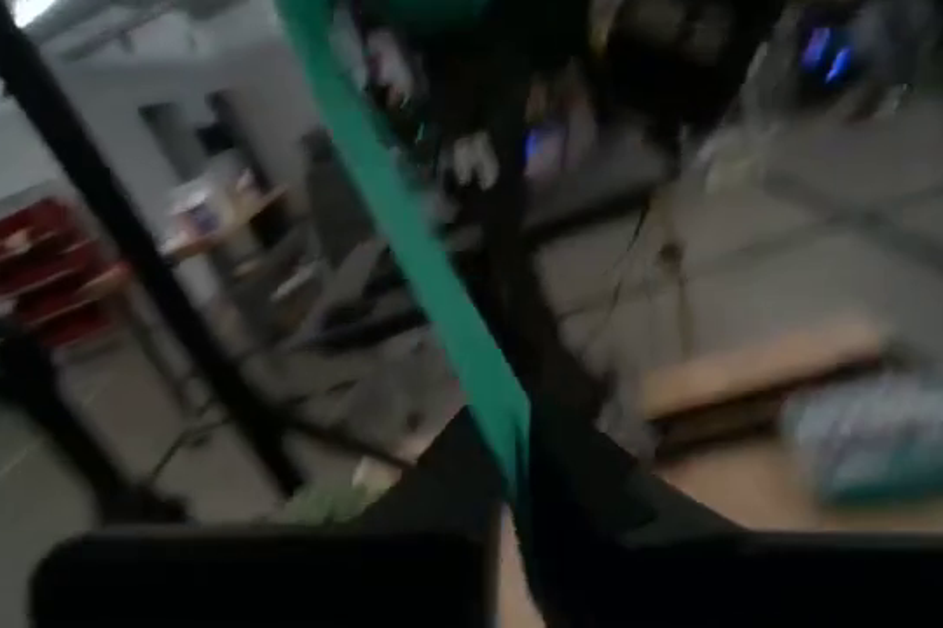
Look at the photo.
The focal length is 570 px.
<question>Across and up/down, how far is the teal strip near [498, 402] from where the TCP is pointing? Answer in a sentence.</question>
<answer>You point straight at the teal strip near [498, 402] after moving 0.1 in to the left and 0.4 in up.</answer>
